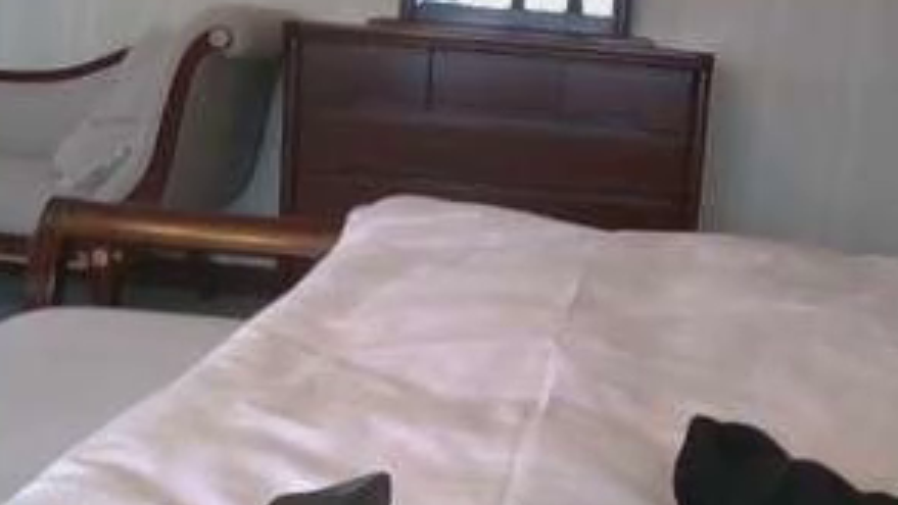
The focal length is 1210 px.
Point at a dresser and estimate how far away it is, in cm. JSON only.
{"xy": [580, 130], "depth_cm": 327.2}
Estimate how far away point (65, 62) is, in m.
3.749
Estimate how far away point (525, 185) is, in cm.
329.3
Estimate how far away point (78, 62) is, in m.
3.744
